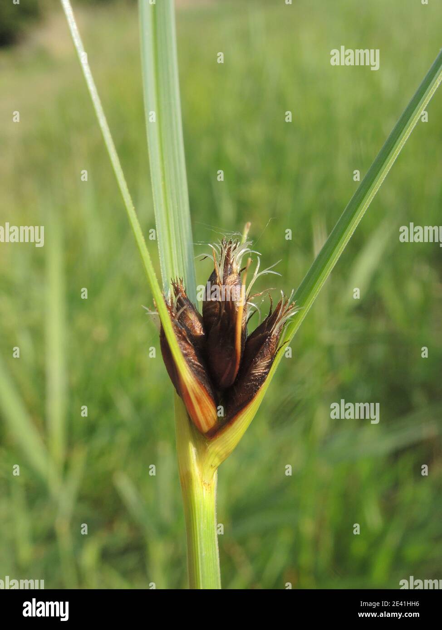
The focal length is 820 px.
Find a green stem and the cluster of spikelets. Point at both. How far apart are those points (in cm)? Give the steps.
Green stem: pixel (198, 502), depth ≈ 8.6 cm
Cluster of spikelets: pixel (223, 340), depth ≈ 8.8 cm
Gap across the image ≈ 1.7 cm
Depth gap = 8.8 - 8.6 = 0.2 cm
Total distance = √(gap across the image² + depth gap²) = √(1.7² + 0.2²) = 1.7 cm
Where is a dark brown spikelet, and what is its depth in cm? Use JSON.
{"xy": [193, 360], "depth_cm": 8.8}
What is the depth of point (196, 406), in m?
0.085
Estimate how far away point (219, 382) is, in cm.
8.8
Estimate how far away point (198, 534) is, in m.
0.085
